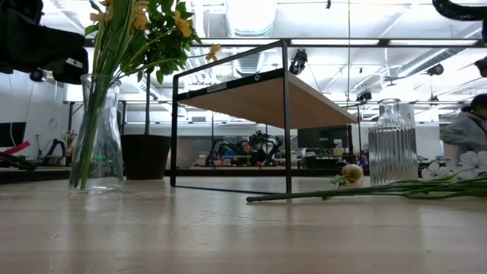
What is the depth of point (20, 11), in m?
0.339
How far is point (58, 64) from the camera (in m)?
0.344
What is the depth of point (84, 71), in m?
0.419
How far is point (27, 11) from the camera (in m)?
0.346
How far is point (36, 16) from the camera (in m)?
0.359
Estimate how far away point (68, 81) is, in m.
0.398
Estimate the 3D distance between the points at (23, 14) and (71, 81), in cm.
10.3
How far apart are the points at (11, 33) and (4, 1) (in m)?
0.062
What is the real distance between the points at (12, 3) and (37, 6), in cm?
3.3
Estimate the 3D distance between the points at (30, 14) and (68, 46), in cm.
10.2
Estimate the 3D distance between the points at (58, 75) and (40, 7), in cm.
9.6
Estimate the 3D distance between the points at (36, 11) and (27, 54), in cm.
10.0
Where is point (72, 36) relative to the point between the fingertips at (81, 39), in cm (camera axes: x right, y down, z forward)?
-0.8, -0.3, -0.5
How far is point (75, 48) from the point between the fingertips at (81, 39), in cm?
1.4
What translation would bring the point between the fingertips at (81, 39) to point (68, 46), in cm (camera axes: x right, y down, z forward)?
-1.3, 1.0, -0.4
